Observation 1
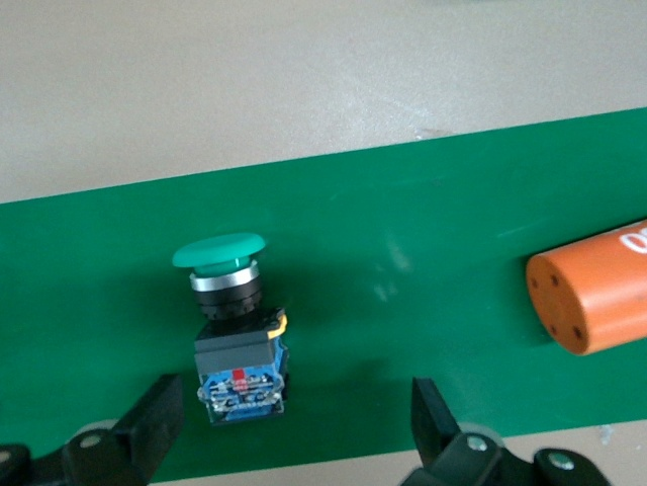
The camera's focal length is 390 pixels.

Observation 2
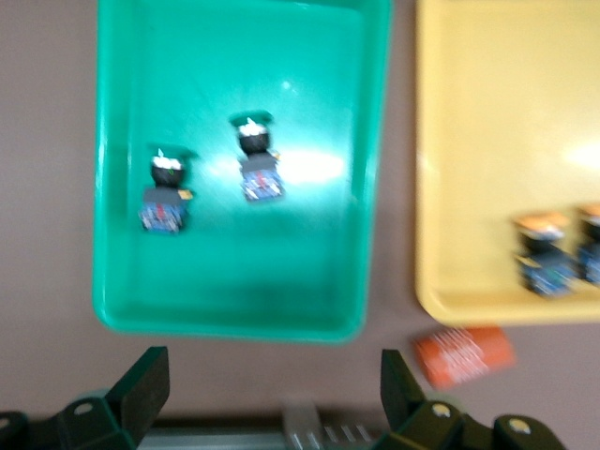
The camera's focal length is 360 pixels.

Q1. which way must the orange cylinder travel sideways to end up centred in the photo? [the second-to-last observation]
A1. left

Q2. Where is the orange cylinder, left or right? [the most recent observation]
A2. right

